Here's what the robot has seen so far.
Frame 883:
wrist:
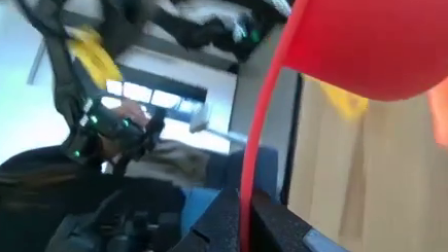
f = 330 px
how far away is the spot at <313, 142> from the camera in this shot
388 mm
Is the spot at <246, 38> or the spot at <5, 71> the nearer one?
the spot at <246, 38>
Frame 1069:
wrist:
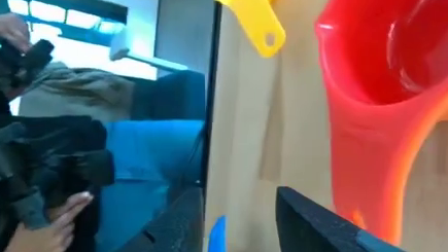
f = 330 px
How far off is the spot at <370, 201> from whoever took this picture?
146 mm
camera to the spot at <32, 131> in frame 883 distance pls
2931 mm
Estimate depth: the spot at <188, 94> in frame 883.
3708 mm
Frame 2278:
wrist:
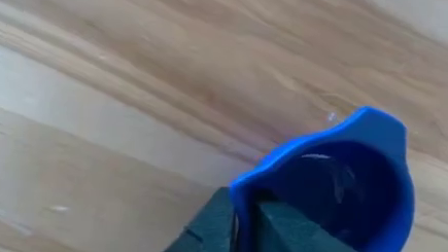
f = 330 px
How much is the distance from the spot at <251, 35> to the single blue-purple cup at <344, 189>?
62 mm
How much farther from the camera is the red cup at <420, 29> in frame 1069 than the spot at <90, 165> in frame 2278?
73 mm
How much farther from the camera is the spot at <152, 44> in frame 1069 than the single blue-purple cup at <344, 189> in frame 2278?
3371 mm
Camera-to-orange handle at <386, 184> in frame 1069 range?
139 mm
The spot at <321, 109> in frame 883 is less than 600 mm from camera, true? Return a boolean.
true
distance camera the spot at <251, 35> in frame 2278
109 mm
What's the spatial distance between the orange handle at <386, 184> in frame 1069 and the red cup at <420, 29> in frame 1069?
91 mm
